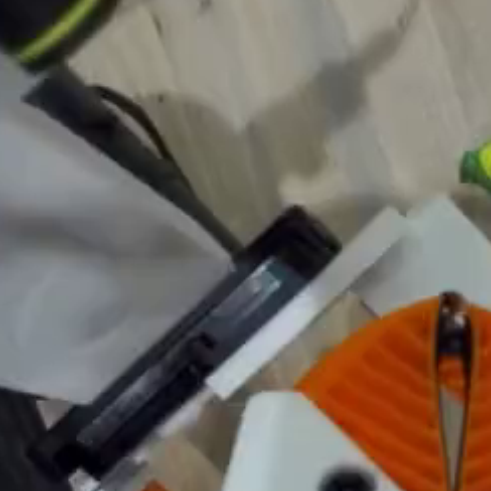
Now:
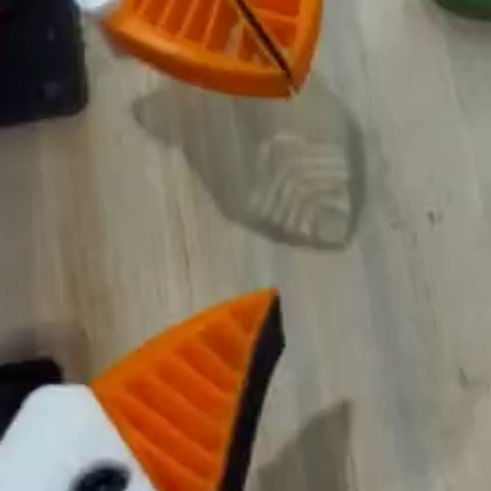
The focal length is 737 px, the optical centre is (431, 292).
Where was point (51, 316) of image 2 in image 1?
out of view
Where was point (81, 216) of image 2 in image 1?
[179, 463]
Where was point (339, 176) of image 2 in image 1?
hidden
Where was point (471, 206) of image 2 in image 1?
out of view
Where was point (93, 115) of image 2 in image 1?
hidden
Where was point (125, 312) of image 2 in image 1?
out of view
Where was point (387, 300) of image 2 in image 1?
out of view
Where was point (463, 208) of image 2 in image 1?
out of view
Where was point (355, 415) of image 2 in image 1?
out of view
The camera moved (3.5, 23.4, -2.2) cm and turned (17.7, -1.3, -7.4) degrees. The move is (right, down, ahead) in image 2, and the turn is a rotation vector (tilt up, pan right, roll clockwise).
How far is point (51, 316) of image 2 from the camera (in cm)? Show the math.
Same point in image 1: out of view, so can't triangulate
Depth ≈ 37.2 cm
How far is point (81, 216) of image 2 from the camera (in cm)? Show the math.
Same point in image 1: (179, 463)
Lens distortion: small
With the camera's turn undone = (179, 463) rotated by (-17.7, 1.3, 7.4) degrees = (130, 688)
Parallax in y = 688 - 216 = 472 px
Pixels from centre = 688 - 292 = 396 px
Depth = (focal length · move down - pixels from centre · move ahead) / parallax = (737 · 23.4 - 396 · (-2.2)) / 472 = (17245.8 - (-871.2)) / 472 = 18117 / 472 = 38.4 cm
